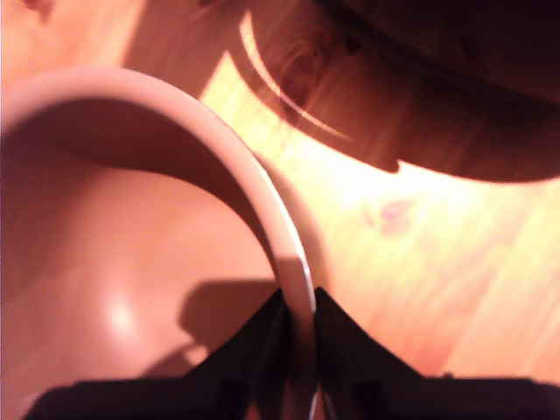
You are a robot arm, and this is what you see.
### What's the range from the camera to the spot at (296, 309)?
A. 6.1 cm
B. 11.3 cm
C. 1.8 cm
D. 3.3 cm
B. 11.3 cm

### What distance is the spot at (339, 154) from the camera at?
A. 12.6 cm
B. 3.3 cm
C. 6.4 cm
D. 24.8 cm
D. 24.8 cm

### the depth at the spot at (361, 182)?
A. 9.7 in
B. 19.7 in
A. 9.7 in

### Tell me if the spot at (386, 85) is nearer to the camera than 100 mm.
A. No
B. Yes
A. No

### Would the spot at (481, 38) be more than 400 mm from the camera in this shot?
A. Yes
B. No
B. No

